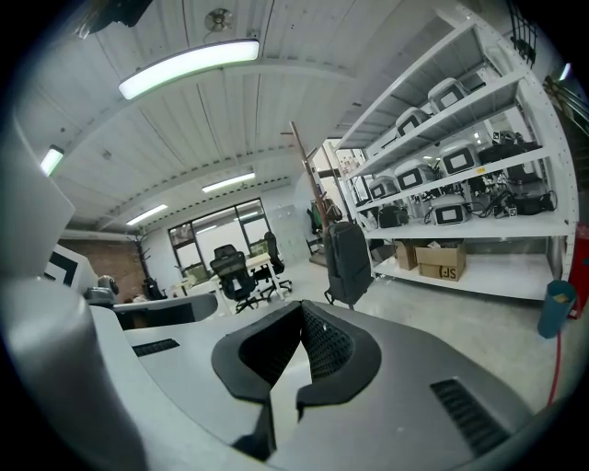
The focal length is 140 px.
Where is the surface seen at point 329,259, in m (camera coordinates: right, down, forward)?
(0.153, 0.126, 0.696)

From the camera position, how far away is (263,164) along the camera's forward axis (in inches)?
128.72

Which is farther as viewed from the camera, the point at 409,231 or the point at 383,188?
the point at 383,188

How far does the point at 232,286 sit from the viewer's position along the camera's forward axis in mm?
1800

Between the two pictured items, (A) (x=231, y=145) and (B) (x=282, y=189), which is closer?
(A) (x=231, y=145)

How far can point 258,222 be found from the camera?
4.676 metres

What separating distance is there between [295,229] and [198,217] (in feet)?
10.692

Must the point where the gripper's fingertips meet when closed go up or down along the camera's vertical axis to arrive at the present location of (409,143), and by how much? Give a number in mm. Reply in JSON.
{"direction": "up", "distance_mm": 849}

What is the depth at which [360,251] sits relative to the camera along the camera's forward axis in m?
0.722

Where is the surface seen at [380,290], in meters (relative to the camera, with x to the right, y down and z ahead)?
(0.976, 0.667, 1.486)

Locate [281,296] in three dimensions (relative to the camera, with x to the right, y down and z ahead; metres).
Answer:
(-0.304, 0.994, 2.128)

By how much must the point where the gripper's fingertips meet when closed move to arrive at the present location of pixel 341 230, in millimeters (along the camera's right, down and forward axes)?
(217, -78, 573)

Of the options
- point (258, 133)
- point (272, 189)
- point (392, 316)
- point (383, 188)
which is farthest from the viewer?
point (272, 189)

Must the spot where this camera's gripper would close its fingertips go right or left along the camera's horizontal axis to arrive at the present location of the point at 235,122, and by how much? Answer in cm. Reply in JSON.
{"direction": "left", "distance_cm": 98.0}

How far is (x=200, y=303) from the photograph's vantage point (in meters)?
0.114

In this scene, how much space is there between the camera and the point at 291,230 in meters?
4.356

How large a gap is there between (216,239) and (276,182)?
2837 mm

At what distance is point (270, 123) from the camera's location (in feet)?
6.432

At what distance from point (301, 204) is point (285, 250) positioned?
1732 mm

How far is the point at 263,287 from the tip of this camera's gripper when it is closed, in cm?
275.5

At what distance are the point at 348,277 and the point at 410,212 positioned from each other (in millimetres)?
2638

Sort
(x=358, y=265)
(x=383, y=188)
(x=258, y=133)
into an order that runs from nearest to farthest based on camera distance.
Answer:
(x=358, y=265) < (x=383, y=188) < (x=258, y=133)

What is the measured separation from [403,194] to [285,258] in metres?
3.661

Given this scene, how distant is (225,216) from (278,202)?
6.100 feet

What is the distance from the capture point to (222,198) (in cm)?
415.4

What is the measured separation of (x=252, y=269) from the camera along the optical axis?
2.009 m

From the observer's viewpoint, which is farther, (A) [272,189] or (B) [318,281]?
(A) [272,189]
